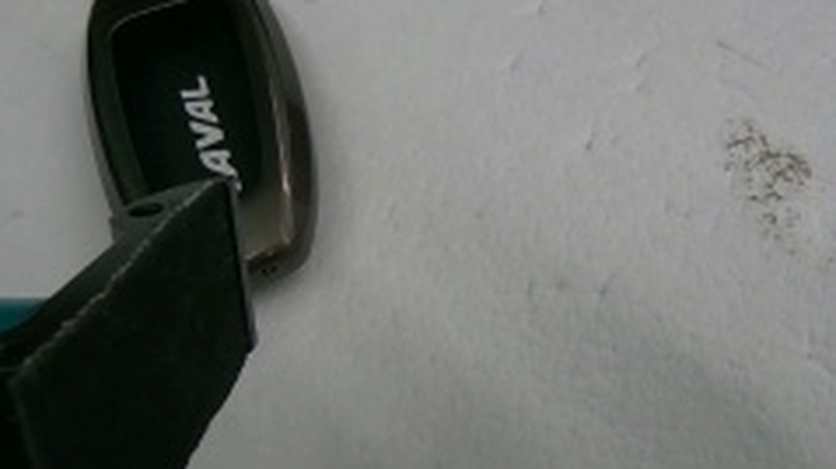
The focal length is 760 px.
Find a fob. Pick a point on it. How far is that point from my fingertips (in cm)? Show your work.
Where the fingertips would meet: pixel (573, 221), depth: about 11.2 cm
Fob: pixel (190, 75), depth: about 16.1 cm
Forward = object depth - fingertip depth = 16.1 - 11.2 = 4.9 cm
Right of the fingertips: about -7.8 cm
Down from the fingertips: about -2.8 cm
Total distance = sqrt(forward^2 + right^2 + down^2) = sqrt(4.9^2 + (-7.8)^2 + (-2.8)^2) = 9.6 cm
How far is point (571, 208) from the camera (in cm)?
15.1
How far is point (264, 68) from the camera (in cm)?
15.4
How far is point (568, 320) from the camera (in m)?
0.138
